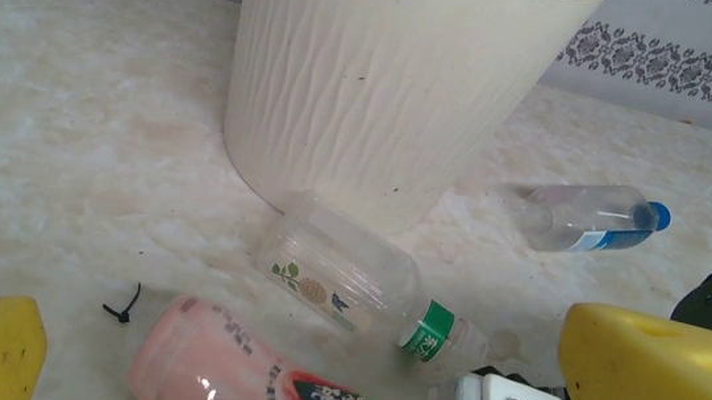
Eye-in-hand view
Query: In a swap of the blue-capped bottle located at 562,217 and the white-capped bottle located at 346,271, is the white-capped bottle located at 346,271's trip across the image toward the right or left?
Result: right
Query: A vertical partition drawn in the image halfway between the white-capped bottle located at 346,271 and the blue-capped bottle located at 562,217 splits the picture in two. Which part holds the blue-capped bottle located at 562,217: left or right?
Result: right
